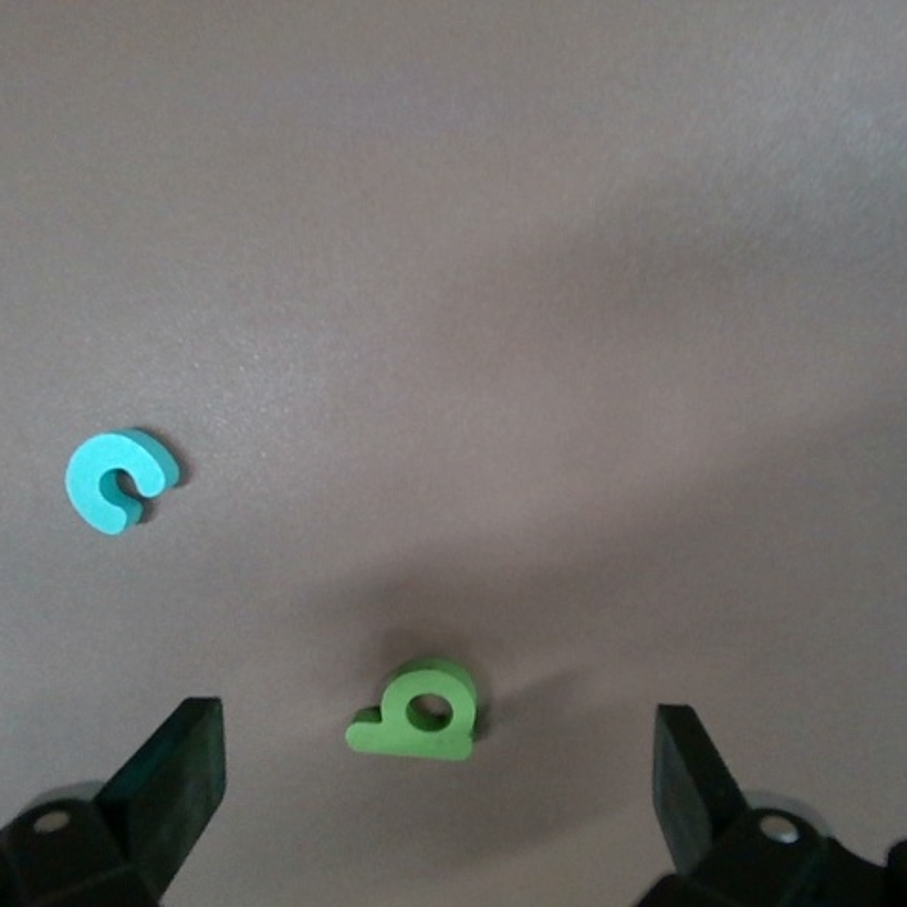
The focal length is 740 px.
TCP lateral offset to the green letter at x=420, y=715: 0.3 inches left
